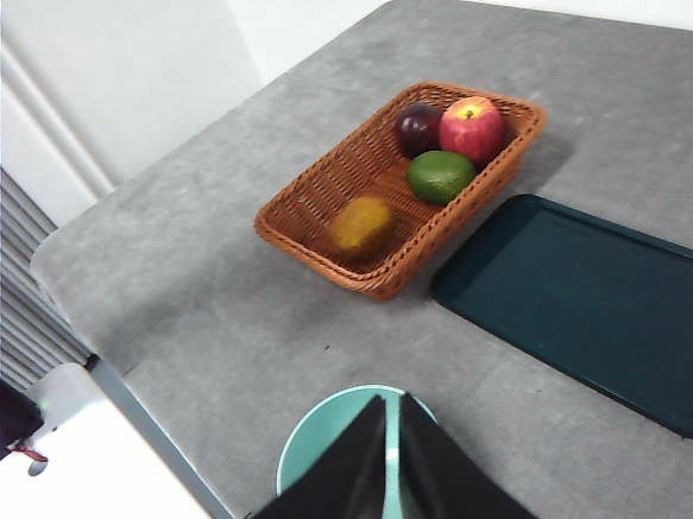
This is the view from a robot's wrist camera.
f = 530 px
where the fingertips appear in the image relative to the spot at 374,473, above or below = above
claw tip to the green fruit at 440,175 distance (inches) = 17.4
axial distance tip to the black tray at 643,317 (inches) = 11.8
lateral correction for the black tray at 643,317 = right
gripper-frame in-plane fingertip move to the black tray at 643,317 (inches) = 8.2 to the right, 4.5 down
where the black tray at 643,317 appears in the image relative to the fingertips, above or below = above
